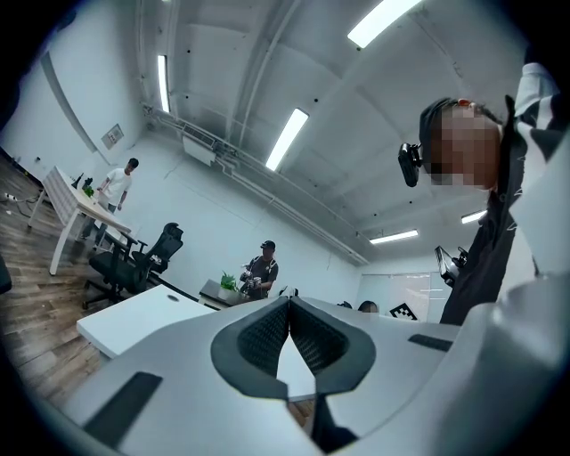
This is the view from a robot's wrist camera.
Prompt: Say the depth of the spot at column 297, row 284. Give it in centimetres. Reply in plain English.
Response: It's about 347 centimetres away.

Prompt: distance camera the spot at column 257, row 198
Give it in centimetres. Reply in plain English.
Response: 360 centimetres or so.

Prompt: How long would a straight line from the spot at column 405, row 188 to the spot at column 297, row 284 be? Give it in centimetres. Reply in plain English.
Response: I get 364 centimetres.

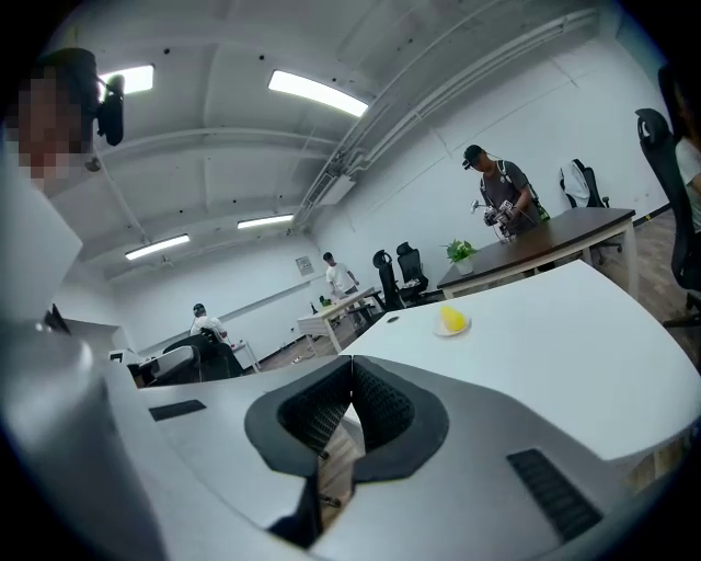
Prompt: Say the depth of the spot at column 388, row 141. Give it in centimetres. Reply in plain English.
Response: It's about 235 centimetres away.

Prompt: distance camera the spot at column 254, row 215
Give it in centimetres. Reply in plain English.
Response: 351 centimetres or so.

Prompt: How long would a straight line from the spot at column 213, row 270 to the spot at column 388, row 141 be? Give it in centimetres. Reply in plain English.
Response: I get 501 centimetres.

